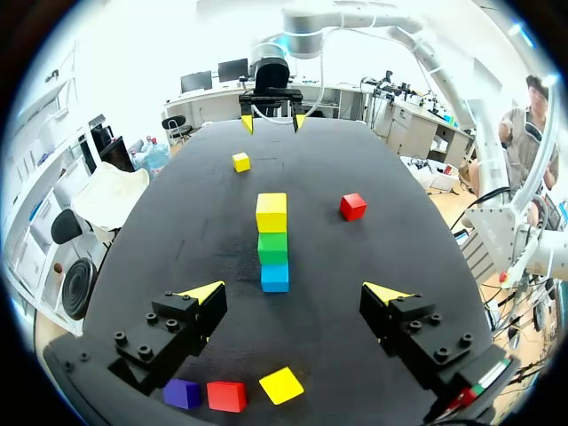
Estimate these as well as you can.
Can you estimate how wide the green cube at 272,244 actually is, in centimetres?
3.1
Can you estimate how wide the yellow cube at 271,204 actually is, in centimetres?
3.0
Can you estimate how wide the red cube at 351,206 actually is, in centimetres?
4.3
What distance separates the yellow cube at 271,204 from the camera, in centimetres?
19.5
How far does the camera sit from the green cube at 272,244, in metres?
0.195
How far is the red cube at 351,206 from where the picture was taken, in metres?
0.279
